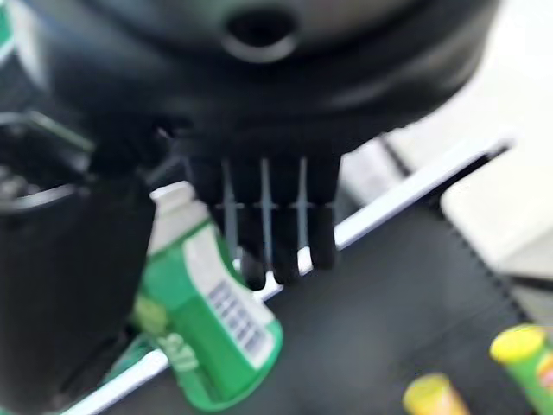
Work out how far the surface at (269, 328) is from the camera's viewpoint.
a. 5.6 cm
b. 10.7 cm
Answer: b.
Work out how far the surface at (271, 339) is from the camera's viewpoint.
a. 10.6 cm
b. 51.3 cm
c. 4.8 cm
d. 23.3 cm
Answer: a.
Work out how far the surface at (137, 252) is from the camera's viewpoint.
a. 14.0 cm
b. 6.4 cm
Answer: b.
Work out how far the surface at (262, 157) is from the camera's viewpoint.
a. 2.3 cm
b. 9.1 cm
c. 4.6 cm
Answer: b.
